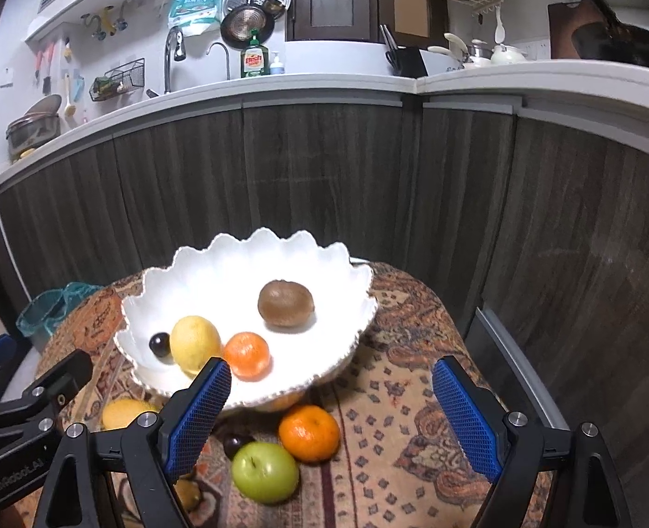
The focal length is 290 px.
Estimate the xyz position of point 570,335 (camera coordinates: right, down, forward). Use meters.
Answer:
(0.287, 0.079, 0.235)

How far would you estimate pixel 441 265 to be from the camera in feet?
1.974

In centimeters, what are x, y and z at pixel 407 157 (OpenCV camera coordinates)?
(21.6, -28.4, 70.3)

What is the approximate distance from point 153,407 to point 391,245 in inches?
29.22

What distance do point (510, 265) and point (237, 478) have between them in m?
0.424

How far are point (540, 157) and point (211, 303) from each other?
0.476m

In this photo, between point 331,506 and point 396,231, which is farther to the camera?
point 396,231

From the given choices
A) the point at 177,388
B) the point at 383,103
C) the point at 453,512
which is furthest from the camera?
the point at 383,103

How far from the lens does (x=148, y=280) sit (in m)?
0.316

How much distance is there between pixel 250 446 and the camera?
16.9cm

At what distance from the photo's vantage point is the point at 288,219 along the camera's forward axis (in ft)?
2.528

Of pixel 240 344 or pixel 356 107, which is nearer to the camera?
pixel 240 344

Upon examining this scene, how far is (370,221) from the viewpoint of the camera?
2.587 feet

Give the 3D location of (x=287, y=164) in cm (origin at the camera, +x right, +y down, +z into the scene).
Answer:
(-9.5, -25.3, 69.7)

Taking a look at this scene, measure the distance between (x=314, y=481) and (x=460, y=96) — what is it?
2.008 feet

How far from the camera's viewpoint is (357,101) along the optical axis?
0.625m

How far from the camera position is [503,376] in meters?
0.367

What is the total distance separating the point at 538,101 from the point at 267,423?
48.6 cm

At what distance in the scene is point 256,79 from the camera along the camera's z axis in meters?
0.564

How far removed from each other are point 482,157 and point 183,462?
20.12 inches

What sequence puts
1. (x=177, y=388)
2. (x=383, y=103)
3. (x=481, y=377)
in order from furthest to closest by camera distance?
(x=383, y=103)
(x=481, y=377)
(x=177, y=388)

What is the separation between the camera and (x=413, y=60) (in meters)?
0.915

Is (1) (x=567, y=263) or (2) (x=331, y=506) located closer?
(2) (x=331, y=506)
